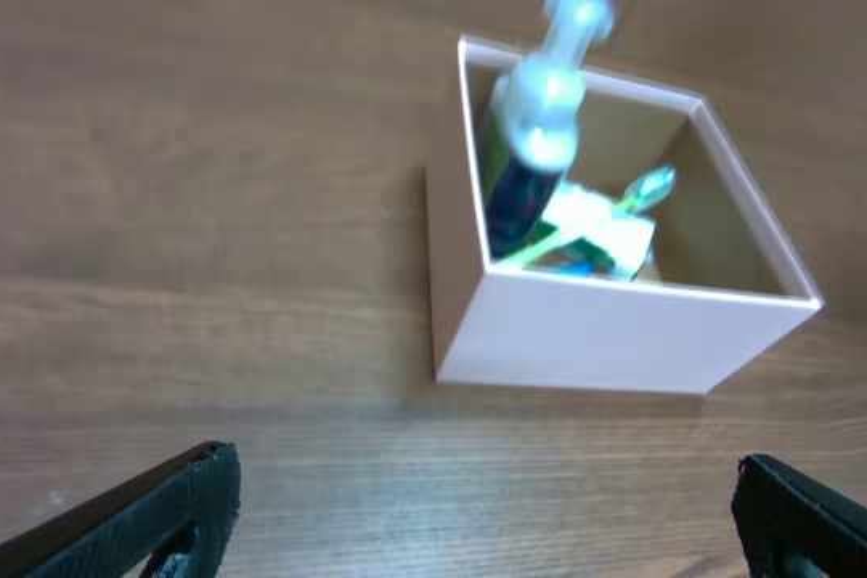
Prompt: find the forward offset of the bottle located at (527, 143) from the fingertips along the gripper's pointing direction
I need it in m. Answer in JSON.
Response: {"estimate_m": 0.220}

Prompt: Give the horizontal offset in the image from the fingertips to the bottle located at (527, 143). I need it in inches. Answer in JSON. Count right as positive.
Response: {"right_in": 0.9}

